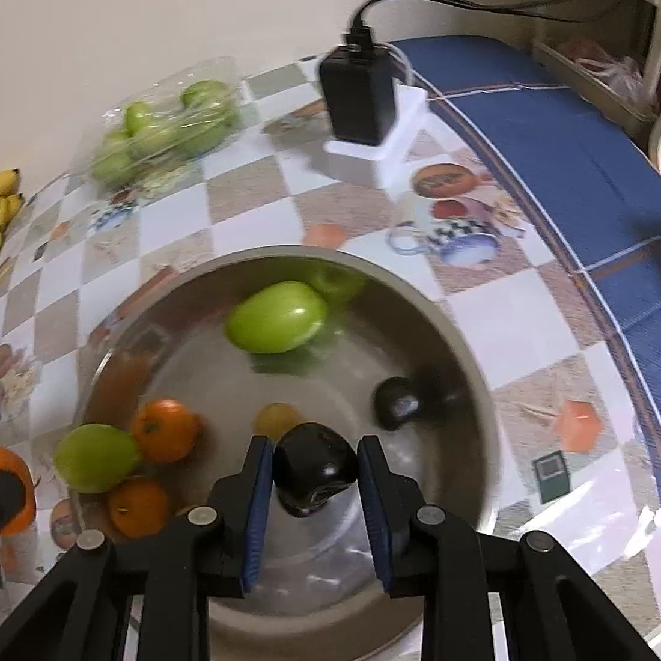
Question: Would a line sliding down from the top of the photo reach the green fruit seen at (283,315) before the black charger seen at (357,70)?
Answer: no

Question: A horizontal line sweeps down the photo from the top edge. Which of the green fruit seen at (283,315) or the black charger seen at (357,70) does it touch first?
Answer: the black charger

